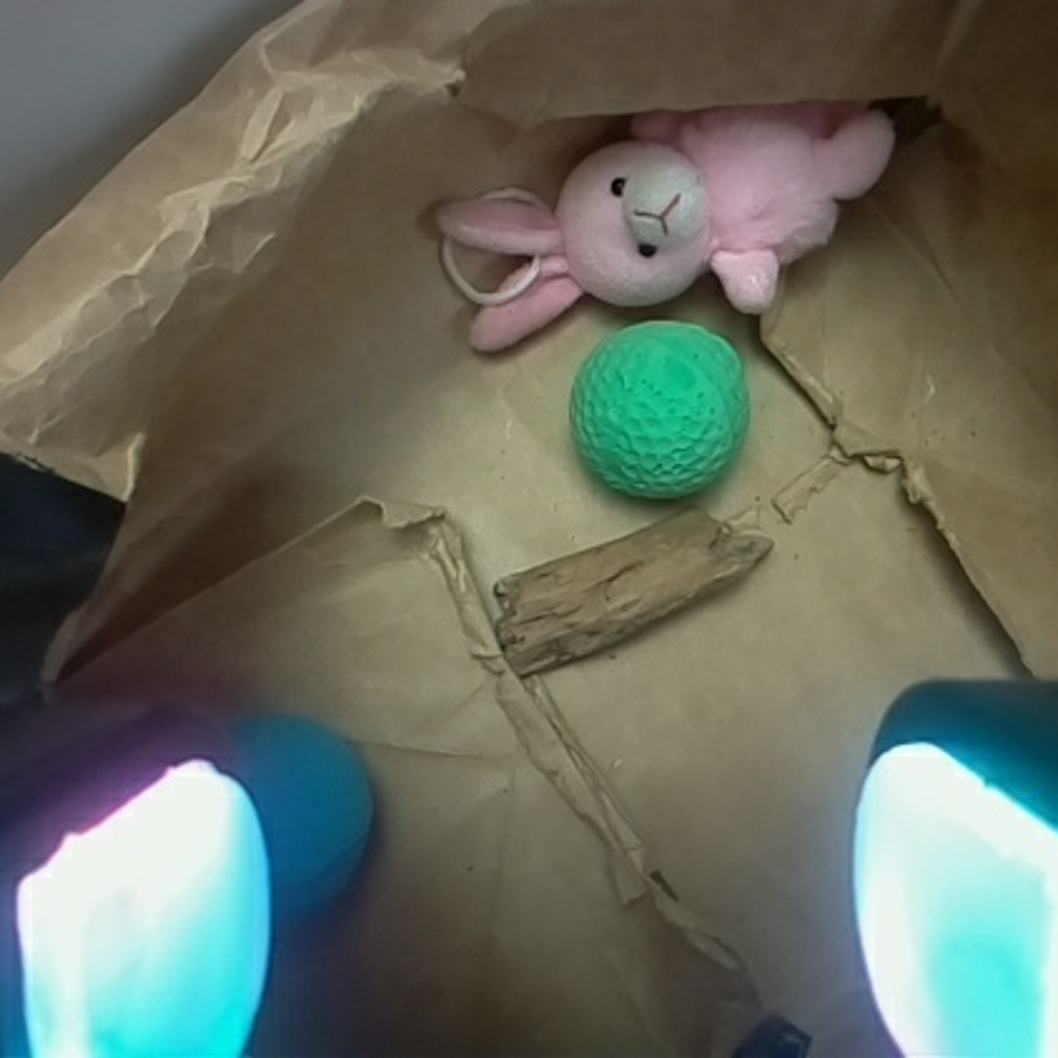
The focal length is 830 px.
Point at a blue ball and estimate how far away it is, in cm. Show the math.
Position in the image: (304, 775)
Opposite edges: (289, 718), (335, 897)
Span in the image = √((335 − 289)² + (897 − 718)²) = 185 px
True span ≈ 3.6 cm
Distance from the camera = focal length × true span ÷ span in the image = 830 × 3.6 ÷ 185 = 16.2 cm
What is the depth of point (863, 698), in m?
0.19
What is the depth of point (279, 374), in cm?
18.8
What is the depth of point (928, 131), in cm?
20.0
